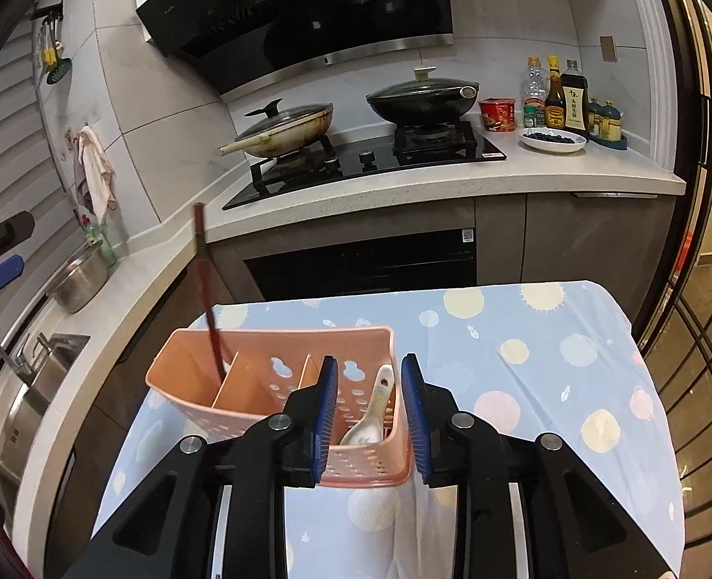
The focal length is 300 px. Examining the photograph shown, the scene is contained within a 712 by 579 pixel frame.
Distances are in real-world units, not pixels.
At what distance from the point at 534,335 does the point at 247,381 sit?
0.302 meters

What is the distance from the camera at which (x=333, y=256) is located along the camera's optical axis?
71.8 cm

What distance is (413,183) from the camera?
56.2 centimetres

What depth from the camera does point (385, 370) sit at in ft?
0.624

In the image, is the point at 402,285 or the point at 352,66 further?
the point at 352,66

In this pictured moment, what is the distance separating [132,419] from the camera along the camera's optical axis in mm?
440

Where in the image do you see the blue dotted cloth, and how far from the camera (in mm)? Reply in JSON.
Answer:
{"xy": [534, 354], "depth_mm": 277}

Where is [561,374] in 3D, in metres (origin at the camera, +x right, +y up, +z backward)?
(0.214, -0.090, -0.248)

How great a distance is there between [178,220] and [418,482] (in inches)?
35.48

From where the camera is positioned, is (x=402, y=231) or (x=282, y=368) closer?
(x=282, y=368)

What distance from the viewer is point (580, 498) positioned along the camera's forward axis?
1.58 inches

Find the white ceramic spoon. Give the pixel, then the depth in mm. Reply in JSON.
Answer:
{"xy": [372, 418], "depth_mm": 175}

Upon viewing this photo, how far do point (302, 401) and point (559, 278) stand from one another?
78.5cm

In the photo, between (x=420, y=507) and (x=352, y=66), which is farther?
(x=352, y=66)

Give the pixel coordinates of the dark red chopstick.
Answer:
[209,301]

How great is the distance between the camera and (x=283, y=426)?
71mm

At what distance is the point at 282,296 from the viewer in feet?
2.753

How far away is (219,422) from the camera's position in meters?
0.163

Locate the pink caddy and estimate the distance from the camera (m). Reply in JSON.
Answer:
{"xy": [255, 385], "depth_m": 0.226}

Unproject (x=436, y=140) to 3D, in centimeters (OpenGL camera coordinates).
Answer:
(21.9, 41.2, -72.5)

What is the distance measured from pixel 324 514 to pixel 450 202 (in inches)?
22.70
